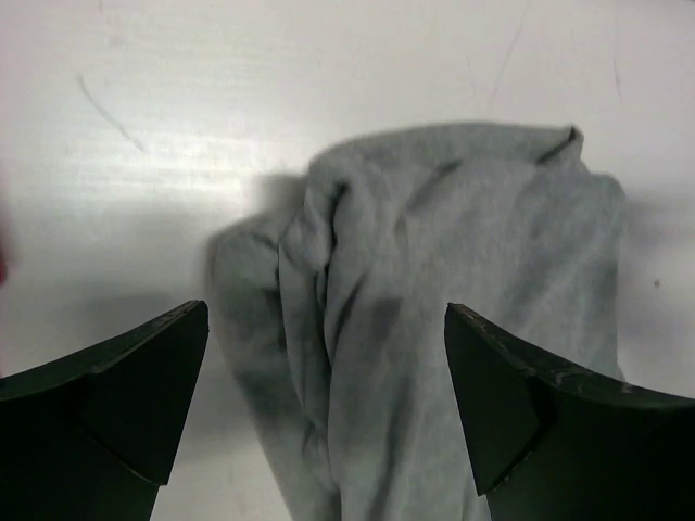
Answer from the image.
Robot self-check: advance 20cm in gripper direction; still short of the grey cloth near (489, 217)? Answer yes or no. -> No.
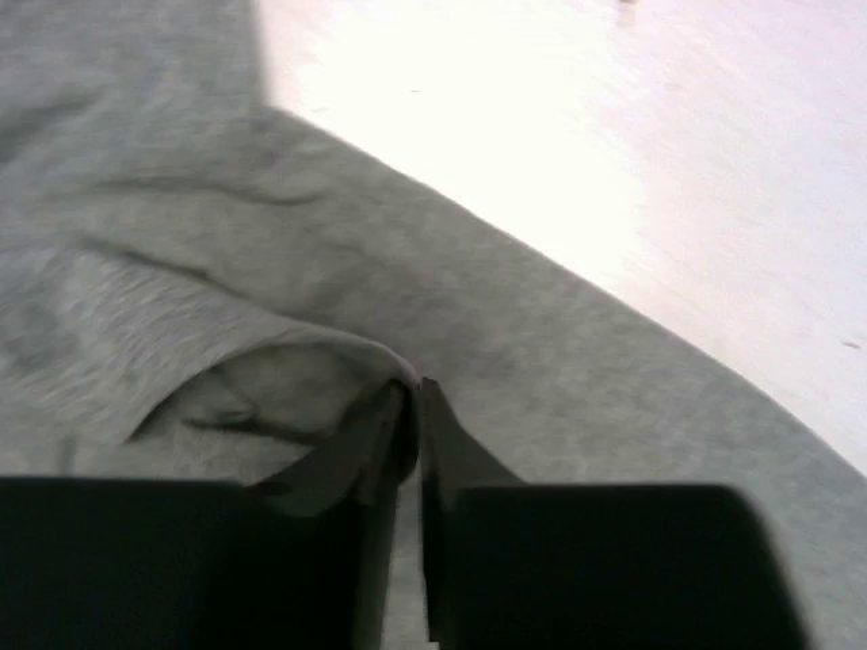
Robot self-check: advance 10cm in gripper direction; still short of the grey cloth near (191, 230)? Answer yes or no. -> No.
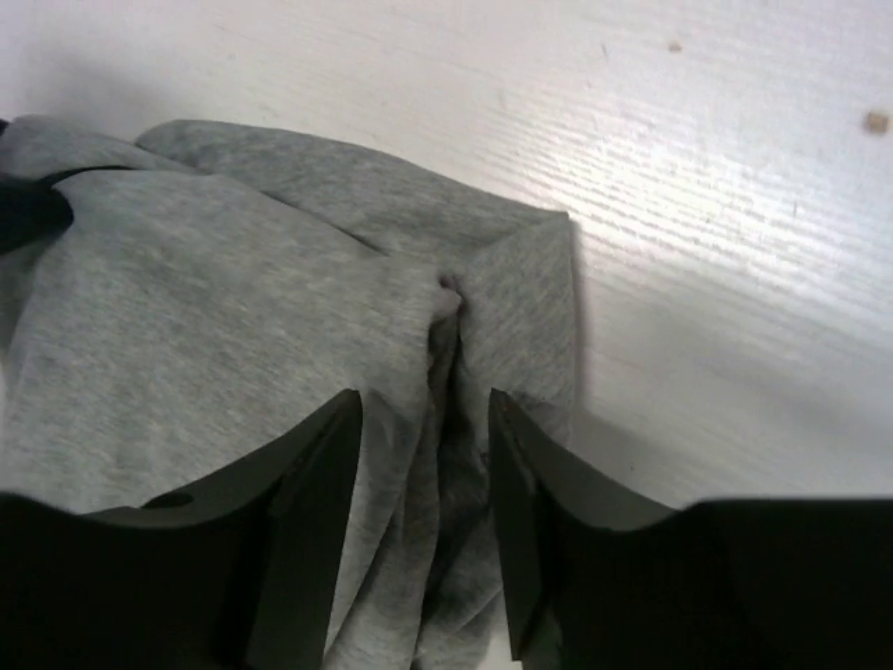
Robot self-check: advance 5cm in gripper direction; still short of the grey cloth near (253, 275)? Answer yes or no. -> No.
